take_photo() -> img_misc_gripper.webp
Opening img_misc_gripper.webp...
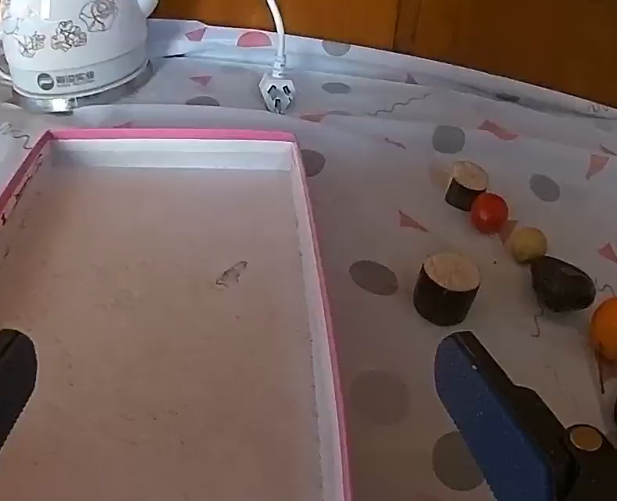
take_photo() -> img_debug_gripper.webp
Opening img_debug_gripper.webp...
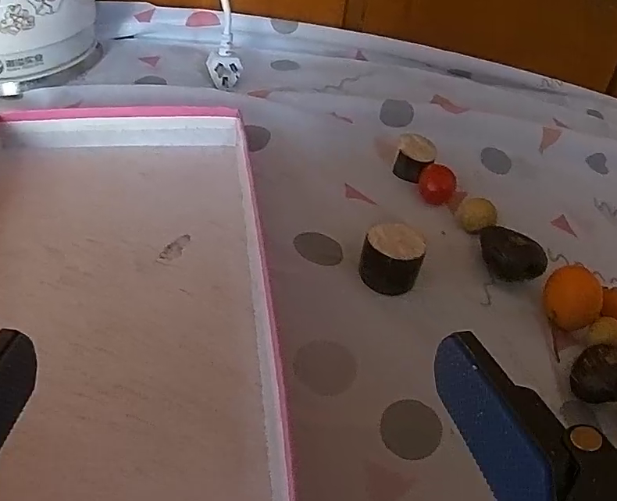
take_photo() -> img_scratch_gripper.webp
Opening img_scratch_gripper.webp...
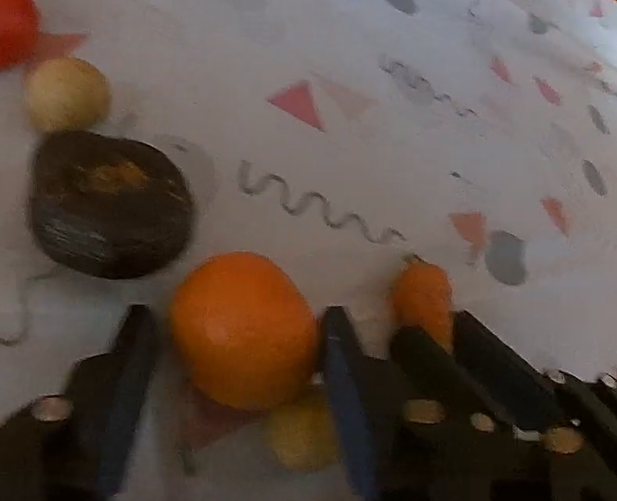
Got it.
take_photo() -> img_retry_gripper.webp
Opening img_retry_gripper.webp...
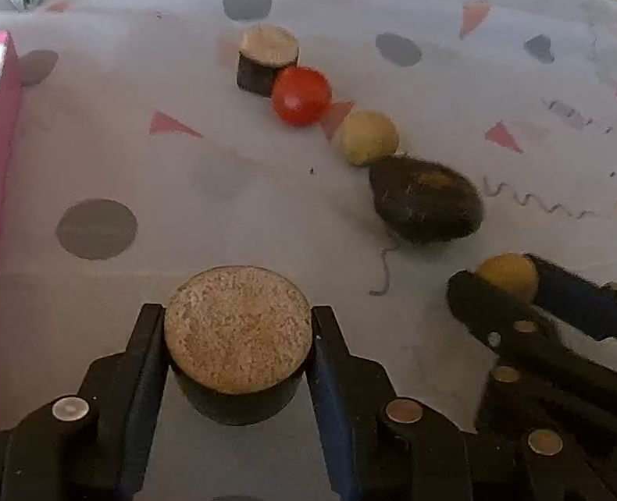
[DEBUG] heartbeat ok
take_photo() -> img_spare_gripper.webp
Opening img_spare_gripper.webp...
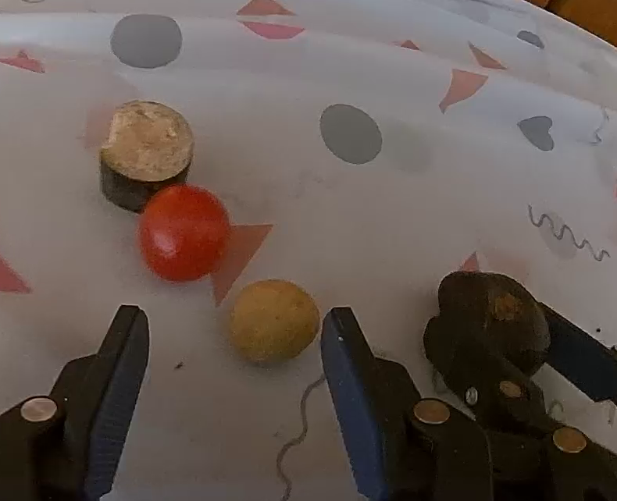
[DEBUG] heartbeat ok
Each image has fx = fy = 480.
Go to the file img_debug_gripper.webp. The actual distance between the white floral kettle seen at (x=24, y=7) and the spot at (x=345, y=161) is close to 31 cm.
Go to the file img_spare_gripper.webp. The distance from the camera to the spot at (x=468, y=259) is 20 cm.
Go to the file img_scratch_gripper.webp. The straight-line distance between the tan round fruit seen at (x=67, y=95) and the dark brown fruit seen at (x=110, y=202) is 4 cm.
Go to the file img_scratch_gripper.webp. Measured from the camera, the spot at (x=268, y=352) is 11 cm away.
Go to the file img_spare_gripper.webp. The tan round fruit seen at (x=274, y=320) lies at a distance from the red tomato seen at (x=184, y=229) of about 4 cm.
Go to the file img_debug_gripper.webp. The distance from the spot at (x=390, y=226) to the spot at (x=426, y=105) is 19 cm.
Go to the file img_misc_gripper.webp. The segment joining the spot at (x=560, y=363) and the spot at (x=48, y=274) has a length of 30 cm.
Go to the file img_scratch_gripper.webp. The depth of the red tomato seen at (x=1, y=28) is 12 cm.
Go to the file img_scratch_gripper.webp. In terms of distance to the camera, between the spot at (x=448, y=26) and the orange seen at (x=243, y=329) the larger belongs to the spot at (x=448, y=26).
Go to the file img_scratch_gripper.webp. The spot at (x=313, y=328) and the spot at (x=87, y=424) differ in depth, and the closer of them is the spot at (x=87, y=424).
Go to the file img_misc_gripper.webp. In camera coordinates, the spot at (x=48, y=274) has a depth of 25 cm.
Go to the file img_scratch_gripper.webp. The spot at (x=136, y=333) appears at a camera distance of 10 cm.
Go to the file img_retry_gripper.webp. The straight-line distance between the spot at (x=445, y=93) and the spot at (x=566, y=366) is 20 cm.
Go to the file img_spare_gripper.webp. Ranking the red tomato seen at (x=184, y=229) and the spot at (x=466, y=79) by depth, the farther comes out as the spot at (x=466, y=79).
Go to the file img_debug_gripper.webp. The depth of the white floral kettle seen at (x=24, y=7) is 32 cm.
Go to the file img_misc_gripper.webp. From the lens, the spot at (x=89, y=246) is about 27 cm away.
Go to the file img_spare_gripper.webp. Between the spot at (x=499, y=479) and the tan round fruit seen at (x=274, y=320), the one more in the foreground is the spot at (x=499, y=479).
